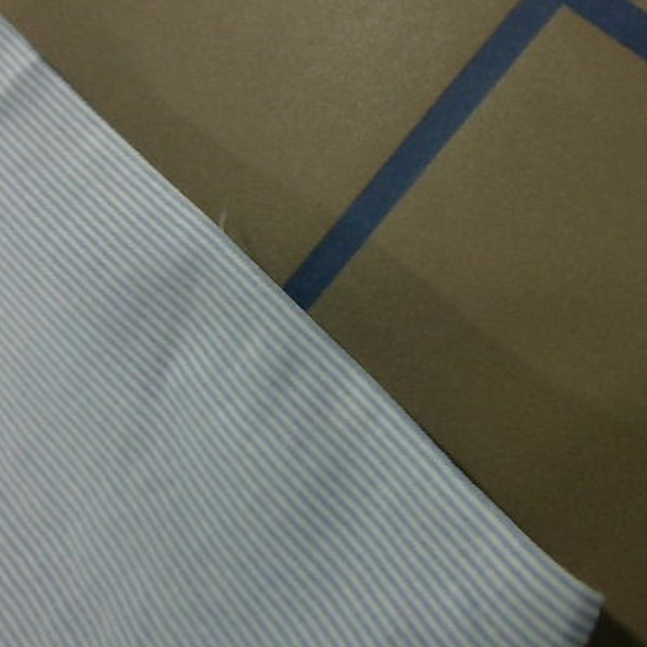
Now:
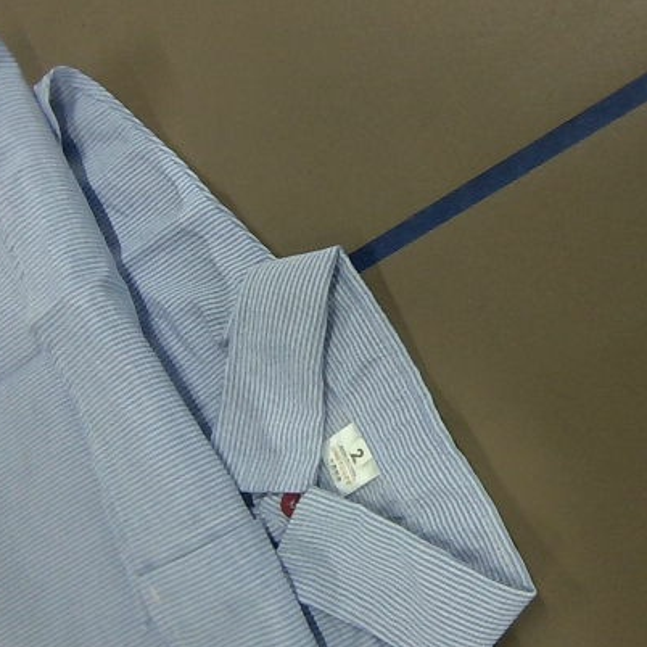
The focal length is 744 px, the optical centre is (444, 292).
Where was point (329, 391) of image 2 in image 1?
out of view
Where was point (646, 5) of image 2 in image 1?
[280, 167]
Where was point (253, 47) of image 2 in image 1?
out of view
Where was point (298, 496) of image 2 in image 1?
out of view
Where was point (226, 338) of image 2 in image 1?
out of view
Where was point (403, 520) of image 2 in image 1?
out of view
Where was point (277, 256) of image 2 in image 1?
out of view
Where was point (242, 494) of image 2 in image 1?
out of view
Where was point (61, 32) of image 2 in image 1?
out of view
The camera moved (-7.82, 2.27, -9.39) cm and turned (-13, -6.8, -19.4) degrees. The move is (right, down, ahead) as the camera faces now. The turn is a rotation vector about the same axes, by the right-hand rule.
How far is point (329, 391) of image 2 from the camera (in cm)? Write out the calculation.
In image 1: out of view, so can't triangulate
Estimated depth ≈ 31.7 cm
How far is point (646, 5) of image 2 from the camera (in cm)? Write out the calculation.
In image 1: (280, 167)
Lens distortion: small
With the camera's turn undone = (280, 167) rotated by (13, 6.8, 19.4) degrees = (444, -47)
Disparity in x = 444 − 646 = -202 px
Pixels from centre = 444 − 444 = 0 px
Depth = (focal length × move right − pixels from centre × move ahead) / disparity = (744 × (-7.82) − 0 × (-9.39)) / (-202) = (-5818.08 − 0) / (-202) = -5818.08 / (-202) = 28.8 cm
